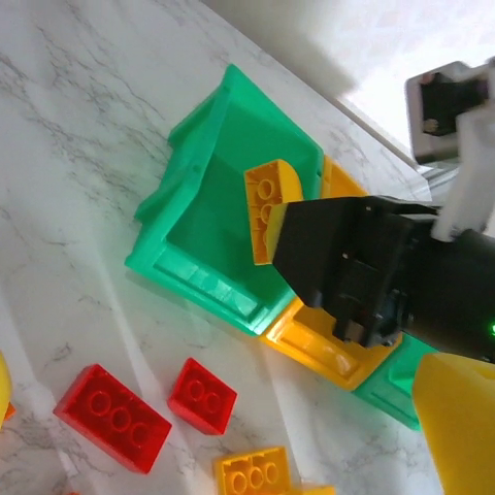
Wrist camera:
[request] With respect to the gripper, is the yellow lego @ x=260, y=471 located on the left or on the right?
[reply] right
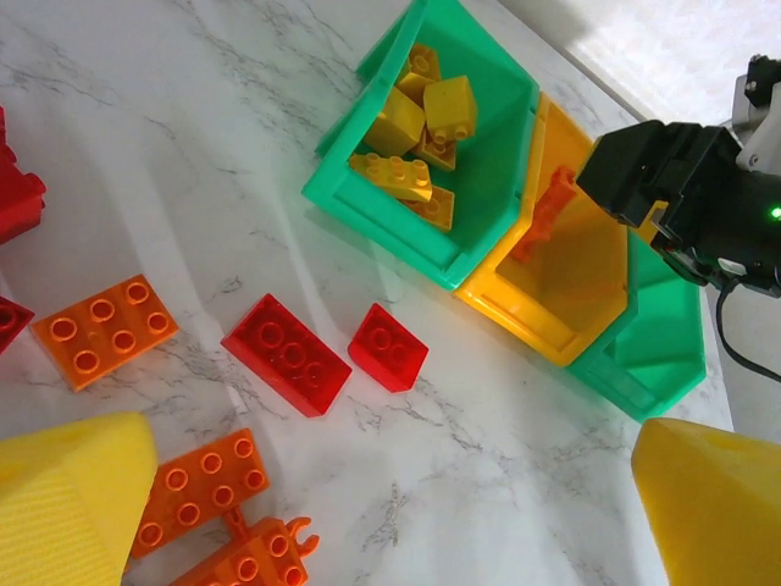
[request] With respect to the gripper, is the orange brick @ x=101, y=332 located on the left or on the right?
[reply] left
